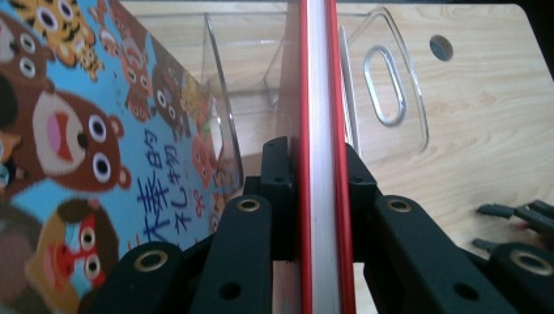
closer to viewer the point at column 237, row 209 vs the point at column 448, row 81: point at column 237, row 209
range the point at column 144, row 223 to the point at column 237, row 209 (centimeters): 9.8
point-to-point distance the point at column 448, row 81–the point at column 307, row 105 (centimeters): 48.2
